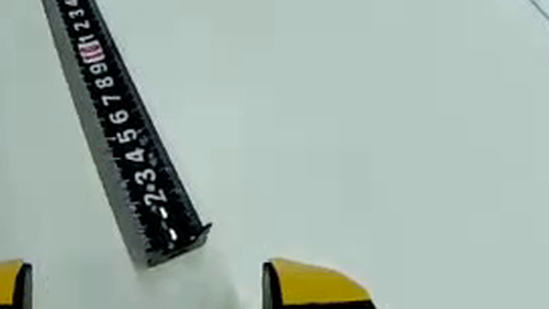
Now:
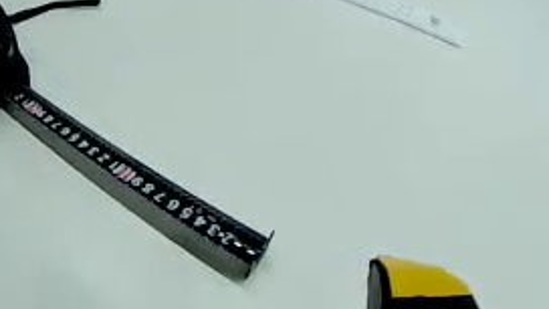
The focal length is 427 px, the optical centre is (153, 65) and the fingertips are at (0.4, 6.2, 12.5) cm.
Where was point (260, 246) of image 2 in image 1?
[188, 235]
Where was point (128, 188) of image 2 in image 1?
[80, 72]
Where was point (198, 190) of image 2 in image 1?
[162, 117]
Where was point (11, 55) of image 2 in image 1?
out of view
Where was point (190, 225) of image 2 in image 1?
[119, 155]
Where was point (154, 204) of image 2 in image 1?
[95, 106]
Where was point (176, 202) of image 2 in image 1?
[124, 116]
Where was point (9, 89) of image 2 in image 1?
out of view
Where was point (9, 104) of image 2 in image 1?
out of view
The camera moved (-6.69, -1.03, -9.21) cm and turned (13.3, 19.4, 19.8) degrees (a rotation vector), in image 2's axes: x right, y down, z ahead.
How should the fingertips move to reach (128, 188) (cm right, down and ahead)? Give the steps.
Match in image 1: (80, 72)
Lens distortion: small
With the camera's turn undone = (80, 72) rotated by (-13.3, -19.4, -19.8) degrees = (-62, 237)
Disparity in x = -62 − 128 = -190 px
Pixels from centre = -62 − 153 = -215 px
Depth = (focal length × move right − pixels from centre × move ahead) ÷ disparity = (427 × (-6.69) − (-215) × (-9.21)) ÷ (-190) = (-2856.63 − 1980.15) ÷ (-190) = -4836.78 ÷ (-190) = 25.5 cm
Right of the camera ≈ -1.6 cm
Down from the camera ≈ 7.6 cm
Offset = (right, down, depth) − fingertips = (-1.6, 7.6, 25.5) − (0.4, 6.2, 12.5) = (-2.0, 1.4, 13.0) cm
If I closed now, would that point be between the fingertips? no
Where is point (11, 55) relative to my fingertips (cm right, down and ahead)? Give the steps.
Match in image 1: out of view, so can't triangulate
Estimated depth ≈ 32.7 cm
Right of the camera ≈ -11.4 cm
Down from the camera ≈ -0.8 cm
Offset = (right, down, depth) − fingertips = (-11.4, -0.8, 32.7) − (0.4, 6.2, 12.5) = (-11.8, -7.0, 20.2) cm
If I closed now, would that point be between the fingertips? no
